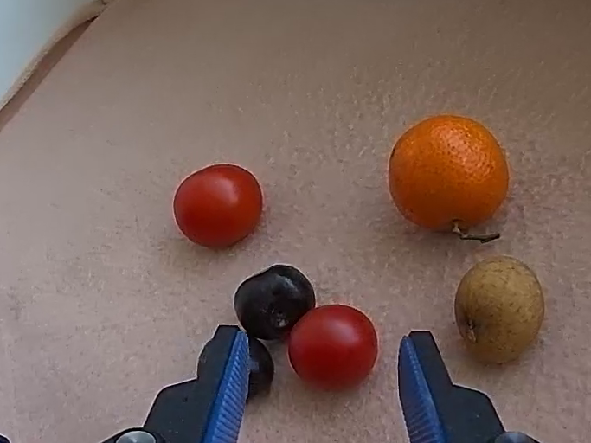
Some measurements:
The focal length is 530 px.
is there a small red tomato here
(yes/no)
Yes.
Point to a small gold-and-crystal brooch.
Not in frame.
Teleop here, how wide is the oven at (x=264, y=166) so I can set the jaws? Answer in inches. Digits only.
Oven not visible.
